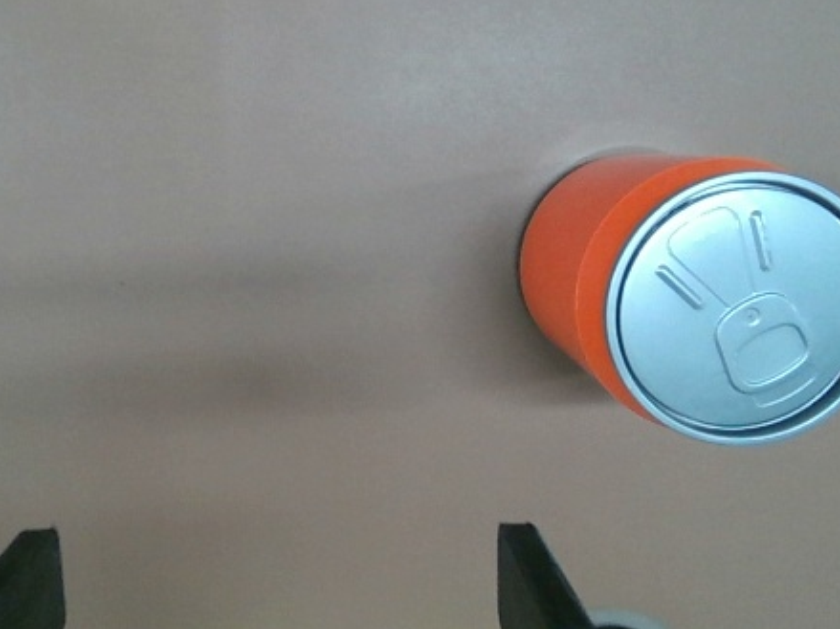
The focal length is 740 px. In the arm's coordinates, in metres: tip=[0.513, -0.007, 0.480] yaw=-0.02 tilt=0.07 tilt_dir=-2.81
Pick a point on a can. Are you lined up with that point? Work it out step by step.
Can: at (714, 287)
Where the gripper would land: (350, 256)
Gap right in the picture ≈ 0.219 m
Gap up in the picture ≈ 0.007 m (measured in the arm's xy plane; from this camera angle, the point appears below the landing spot)
Picture right, in the arm's axes = (cos(yaw), sin(yaw)) = (cos(-0.02), sin(-0.02)) = (1.000, -0.020)
Picture up, in the arm's axes = (-sin(yaw), cos(yaw)) = (0.020, 1.000)
Move = gap right · picture right + gap up · picture up = 0.219 · (1.000, -0.020) + 0.007 · (0.020, 1.000) = (0.219, 0.003) m
Target = tip + move = (0.513, -0.007) + (0.219, 0.003) = (0.732, -0.004) m
Distance to move = √(0.219² + 0.003²) = 0.219 m
Lined up (within 0.02 m)? 0.219 ≥ 0.02, so no
